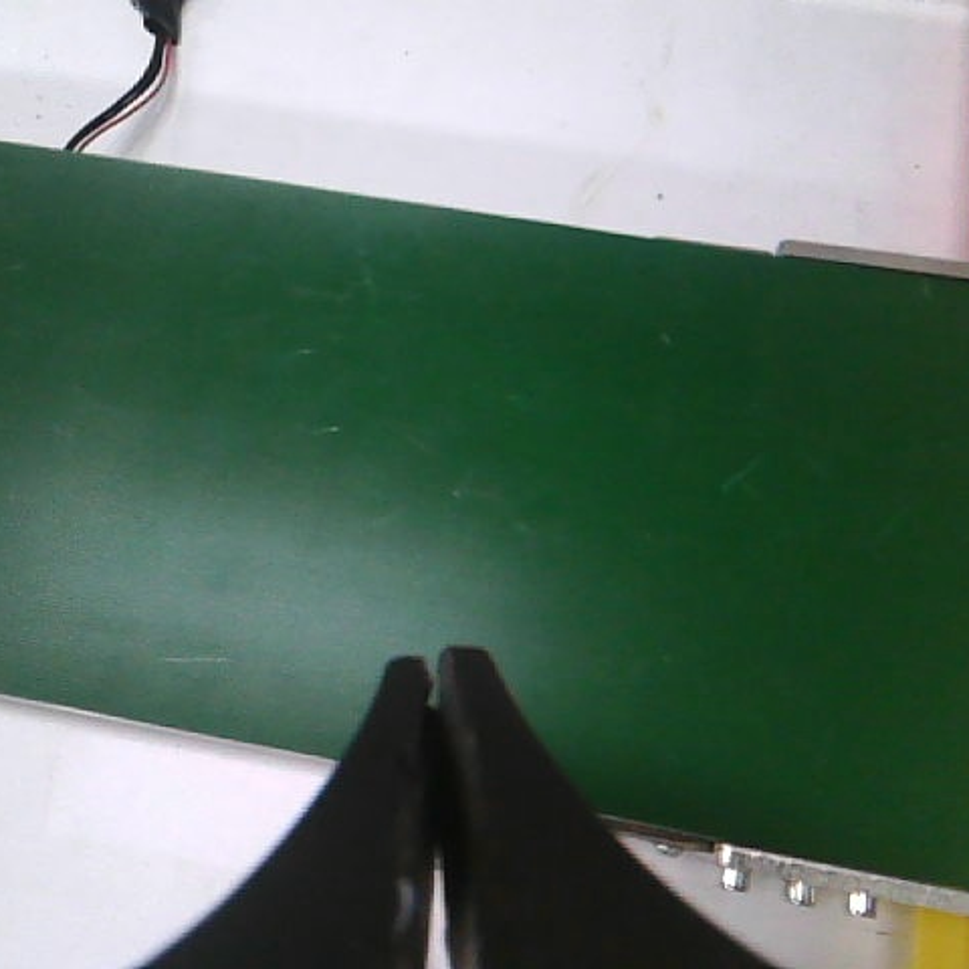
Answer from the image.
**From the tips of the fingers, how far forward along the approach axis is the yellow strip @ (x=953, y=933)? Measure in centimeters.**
The yellow strip @ (x=953, y=933): 10.4 centimeters.

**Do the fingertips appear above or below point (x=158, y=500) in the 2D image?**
The fingertips appear below point (x=158, y=500) in the 2D image.

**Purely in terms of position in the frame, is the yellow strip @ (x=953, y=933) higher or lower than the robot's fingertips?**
The yellow strip @ (x=953, y=933) is lower in the frame.

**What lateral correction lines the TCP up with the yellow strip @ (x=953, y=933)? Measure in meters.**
About 0.131 meters right.

